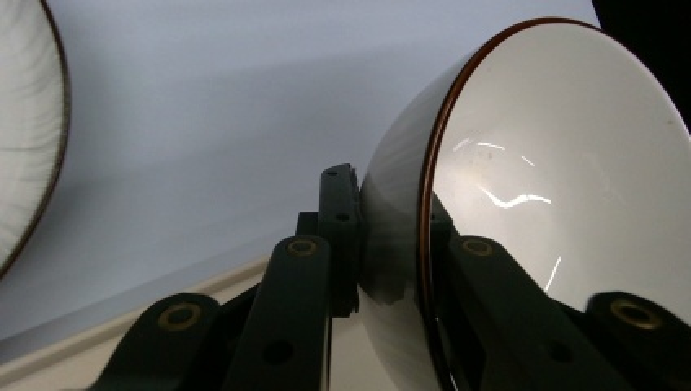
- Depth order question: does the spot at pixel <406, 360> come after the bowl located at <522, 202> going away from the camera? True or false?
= false
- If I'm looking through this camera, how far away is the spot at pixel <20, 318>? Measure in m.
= 0.119
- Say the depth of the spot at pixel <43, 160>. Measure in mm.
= 127
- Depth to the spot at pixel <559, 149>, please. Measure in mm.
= 149
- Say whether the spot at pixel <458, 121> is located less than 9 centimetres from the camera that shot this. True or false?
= false
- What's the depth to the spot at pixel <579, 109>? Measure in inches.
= 5.3
